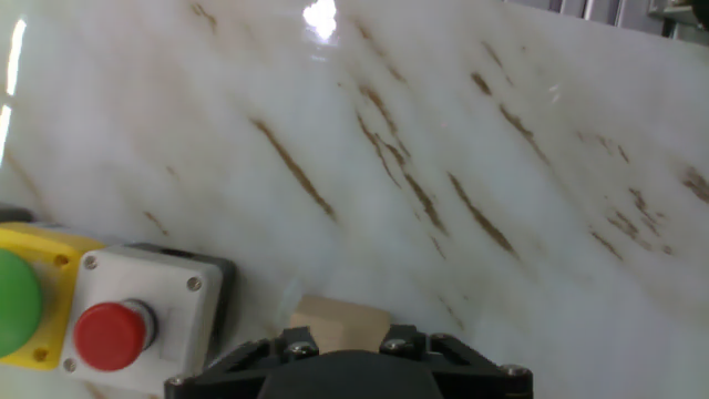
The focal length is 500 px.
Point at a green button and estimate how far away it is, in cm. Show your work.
Location: (20, 293)
Endpoints: (21, 258), (21, 347)
Apparent span = 347 − 258 = 89 px
Actual span ≈ 4.5 cm
Depth = focal length × actual span ÷ apparent span = 500 × 4.5 ÷ 89 = 25.3 cm
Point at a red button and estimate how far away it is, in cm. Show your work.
Location: (109, 328)
Endpoints: (77, 321), (140, 352)
Apparent span = √((140 − 77)² + (352 − 321)²) = 70 px
Actual span ≈ 3.4 cm
Depth = focal length × actual span ÷ apparent span = 500 × 3.4 ÷ 70 = 24.3 cm
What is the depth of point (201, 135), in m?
0.34
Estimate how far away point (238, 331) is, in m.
0.34
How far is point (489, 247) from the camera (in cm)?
34.3
